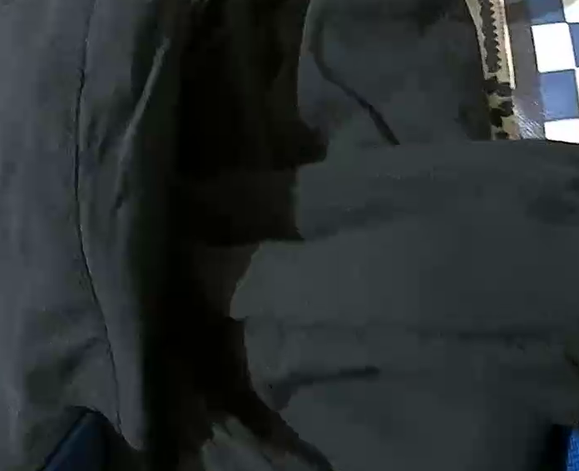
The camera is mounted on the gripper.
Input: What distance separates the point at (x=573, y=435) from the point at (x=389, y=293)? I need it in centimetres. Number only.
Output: 5.2
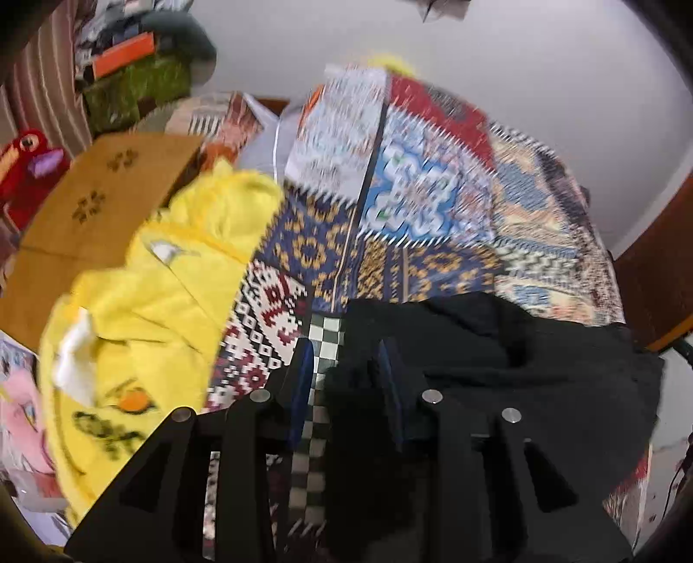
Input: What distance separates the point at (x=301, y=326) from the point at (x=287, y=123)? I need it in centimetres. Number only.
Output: 28.2
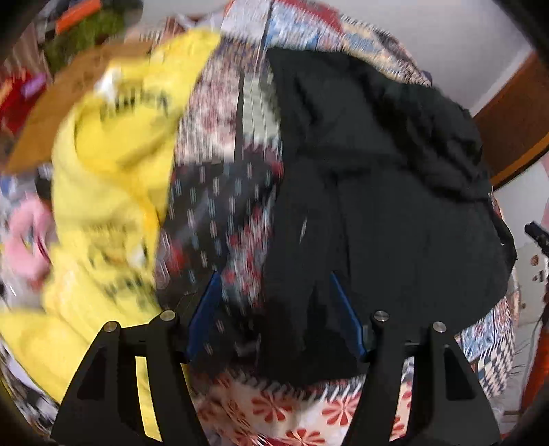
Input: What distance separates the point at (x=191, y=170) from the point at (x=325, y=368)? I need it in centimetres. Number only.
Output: 21.2
